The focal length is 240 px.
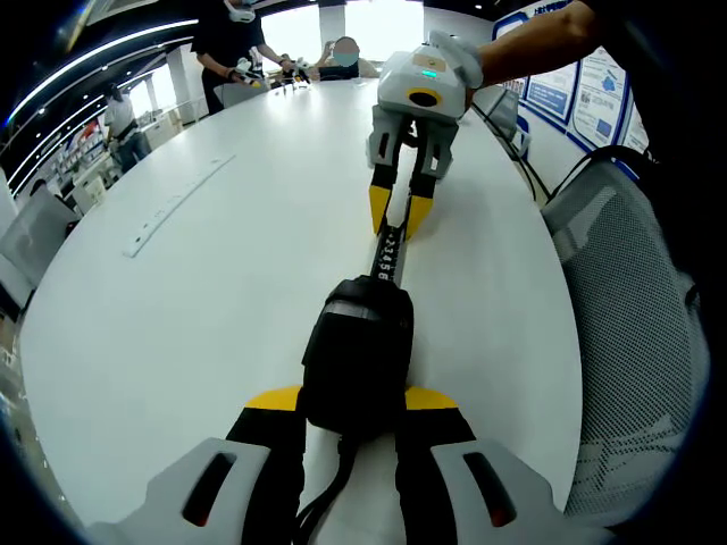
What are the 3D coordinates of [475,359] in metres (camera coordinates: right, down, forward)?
(0.097, 0.070, 0.175)

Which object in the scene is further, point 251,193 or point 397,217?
point 251,193

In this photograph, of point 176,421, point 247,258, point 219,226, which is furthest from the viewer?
point 219,226

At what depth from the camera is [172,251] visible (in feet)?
0.815

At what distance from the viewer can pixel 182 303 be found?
0.663 feet

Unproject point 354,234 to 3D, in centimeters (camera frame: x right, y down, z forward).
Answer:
(-0.4, -4.5, 25.8)

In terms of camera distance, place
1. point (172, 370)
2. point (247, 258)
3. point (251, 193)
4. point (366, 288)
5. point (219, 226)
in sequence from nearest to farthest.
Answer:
point (366, 288) < point (172, 370) < point (247, 258) < point (219, 226) < point (251, 193)

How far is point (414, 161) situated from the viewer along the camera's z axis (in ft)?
1.213

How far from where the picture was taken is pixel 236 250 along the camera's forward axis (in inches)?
9.69

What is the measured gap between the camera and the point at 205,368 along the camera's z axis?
16.5 cm

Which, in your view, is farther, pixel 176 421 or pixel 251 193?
pixel 251 193

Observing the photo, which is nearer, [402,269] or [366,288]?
[366,288]

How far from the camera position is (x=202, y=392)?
0.151m

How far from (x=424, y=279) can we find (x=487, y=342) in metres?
0.084

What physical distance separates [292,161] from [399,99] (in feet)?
0.880

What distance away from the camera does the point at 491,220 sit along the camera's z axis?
10.91 inches

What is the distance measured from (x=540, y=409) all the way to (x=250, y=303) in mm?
284

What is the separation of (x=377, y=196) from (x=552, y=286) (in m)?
0.228

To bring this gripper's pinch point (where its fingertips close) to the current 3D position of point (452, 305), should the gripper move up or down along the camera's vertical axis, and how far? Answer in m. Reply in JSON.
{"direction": "up", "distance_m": 0.031}

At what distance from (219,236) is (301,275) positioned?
13.2 centimetres

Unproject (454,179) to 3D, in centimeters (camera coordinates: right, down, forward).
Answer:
(15.2, -15.2, 33.7)

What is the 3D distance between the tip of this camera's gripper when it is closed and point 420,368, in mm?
69

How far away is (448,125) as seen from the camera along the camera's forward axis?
196mm

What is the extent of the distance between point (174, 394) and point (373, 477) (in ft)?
0.580

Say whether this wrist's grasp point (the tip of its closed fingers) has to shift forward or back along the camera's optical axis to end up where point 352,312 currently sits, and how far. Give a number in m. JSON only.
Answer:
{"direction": "back", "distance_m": 0.022}

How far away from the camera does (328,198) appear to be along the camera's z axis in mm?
301

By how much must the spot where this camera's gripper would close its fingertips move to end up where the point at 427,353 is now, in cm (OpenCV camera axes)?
(5.1, 0.3, 6.1)
